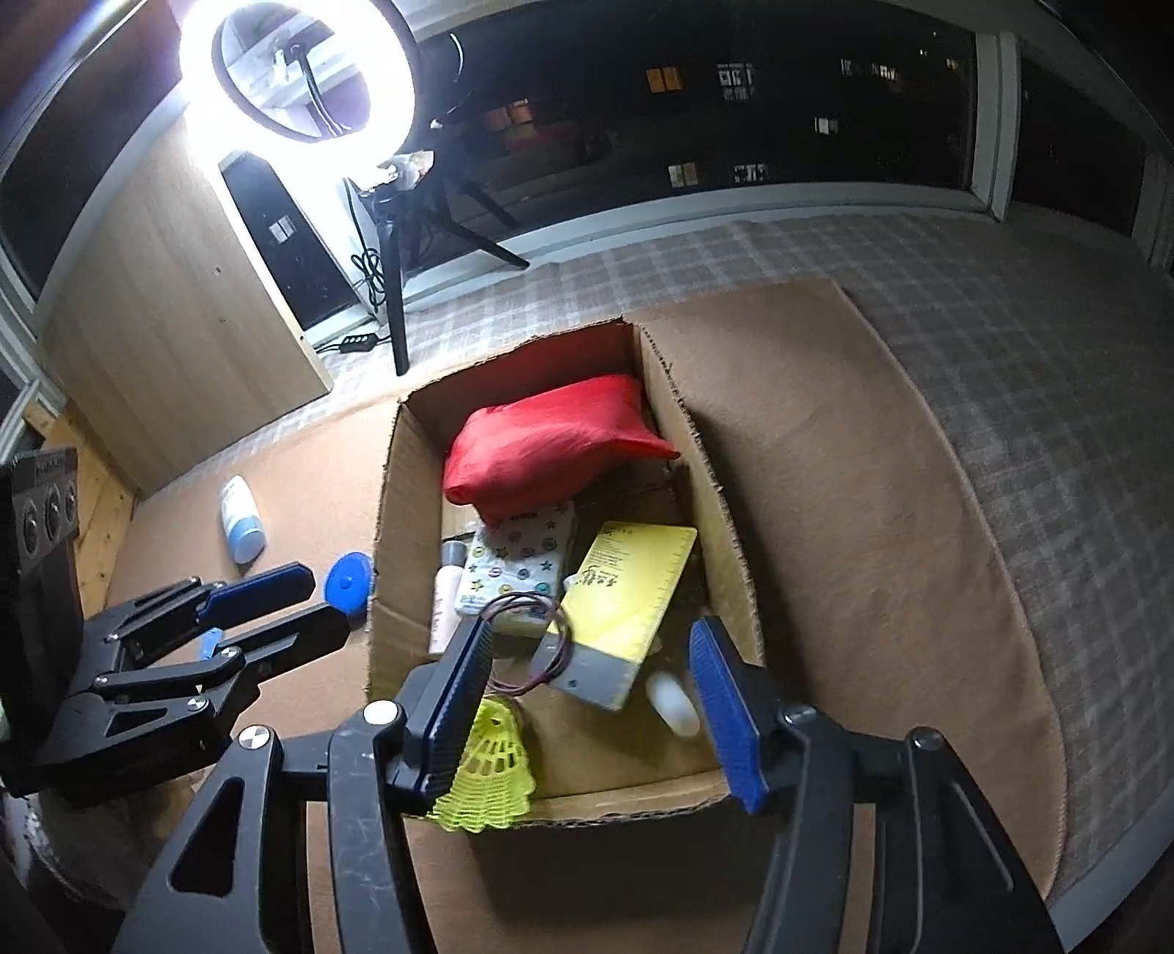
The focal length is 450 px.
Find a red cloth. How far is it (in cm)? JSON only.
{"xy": [523, 455], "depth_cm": 21.8}
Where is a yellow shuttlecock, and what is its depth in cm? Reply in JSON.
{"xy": [491, 789], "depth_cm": 14.6}
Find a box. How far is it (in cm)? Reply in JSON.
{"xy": [601, 766], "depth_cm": 19.5}
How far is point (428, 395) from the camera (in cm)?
28.8
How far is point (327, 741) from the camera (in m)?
0.067
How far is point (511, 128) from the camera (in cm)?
36.6
